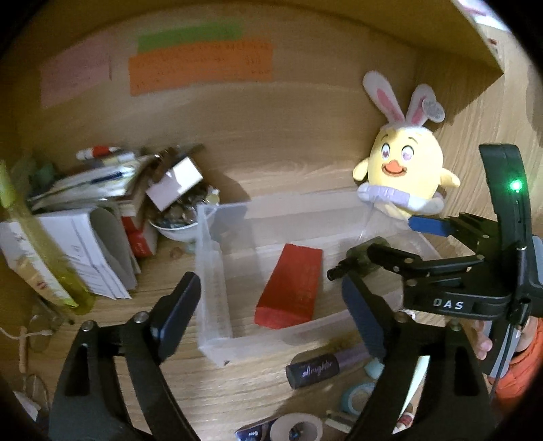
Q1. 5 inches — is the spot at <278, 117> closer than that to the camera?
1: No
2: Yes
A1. 1

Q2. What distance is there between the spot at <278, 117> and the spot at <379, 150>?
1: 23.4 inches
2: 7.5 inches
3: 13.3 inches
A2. 2

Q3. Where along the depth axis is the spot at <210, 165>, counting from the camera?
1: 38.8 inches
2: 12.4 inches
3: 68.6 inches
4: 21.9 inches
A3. 2

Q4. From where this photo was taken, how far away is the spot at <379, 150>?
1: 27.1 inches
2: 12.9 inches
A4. 2

